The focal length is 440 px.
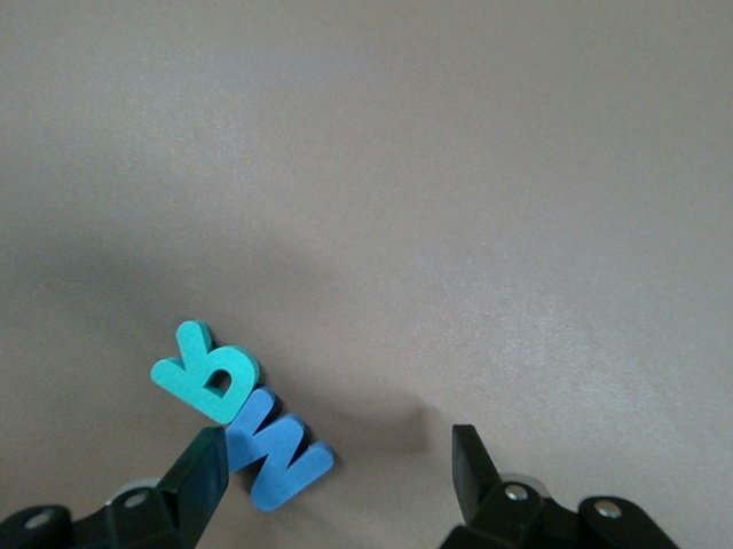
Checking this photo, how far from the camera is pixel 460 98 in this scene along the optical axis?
0.18 m

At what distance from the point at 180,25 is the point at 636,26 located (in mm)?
187

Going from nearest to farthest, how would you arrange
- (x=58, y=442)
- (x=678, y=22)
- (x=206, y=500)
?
(x=206, y=500) → (x=58, y=442) → (x=678, y=22)

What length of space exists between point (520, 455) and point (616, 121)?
140mm

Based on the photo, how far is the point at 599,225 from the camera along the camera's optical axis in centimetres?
17.7

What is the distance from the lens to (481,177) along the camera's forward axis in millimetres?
176

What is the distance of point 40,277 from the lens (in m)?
0.17

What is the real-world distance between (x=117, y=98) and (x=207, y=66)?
0.123 ft

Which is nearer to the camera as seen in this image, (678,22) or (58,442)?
(58,442)

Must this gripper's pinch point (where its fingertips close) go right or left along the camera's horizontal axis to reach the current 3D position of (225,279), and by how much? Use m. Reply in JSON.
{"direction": "left", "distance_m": 0.044}

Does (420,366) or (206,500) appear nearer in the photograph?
(206,500)

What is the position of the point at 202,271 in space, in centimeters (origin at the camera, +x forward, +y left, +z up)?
(16.9, 6.4, 0.2)

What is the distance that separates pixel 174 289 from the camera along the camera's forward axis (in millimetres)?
168

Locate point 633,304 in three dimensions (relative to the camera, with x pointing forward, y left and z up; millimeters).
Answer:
(176, -106, -11)

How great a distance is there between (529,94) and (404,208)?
0.07 meters

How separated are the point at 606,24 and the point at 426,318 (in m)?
0.14

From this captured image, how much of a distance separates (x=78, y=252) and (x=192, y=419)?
7.7cm

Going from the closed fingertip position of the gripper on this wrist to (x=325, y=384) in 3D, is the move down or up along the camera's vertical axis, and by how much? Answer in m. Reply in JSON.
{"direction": "up", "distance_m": 0.018}

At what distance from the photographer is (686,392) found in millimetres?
174

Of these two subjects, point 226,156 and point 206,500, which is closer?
point 206,500

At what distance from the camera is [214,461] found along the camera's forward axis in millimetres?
140

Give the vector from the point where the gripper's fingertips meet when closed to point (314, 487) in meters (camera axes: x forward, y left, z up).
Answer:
(0.002, 0.010, -0.020)

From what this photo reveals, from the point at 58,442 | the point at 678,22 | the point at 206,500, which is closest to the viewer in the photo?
the point at 206,500

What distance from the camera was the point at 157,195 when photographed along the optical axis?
0.17m

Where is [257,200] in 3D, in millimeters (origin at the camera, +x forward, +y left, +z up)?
(172, 43, 29)

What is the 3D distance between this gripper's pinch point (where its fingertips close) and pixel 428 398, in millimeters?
37

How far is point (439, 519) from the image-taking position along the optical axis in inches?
6.56
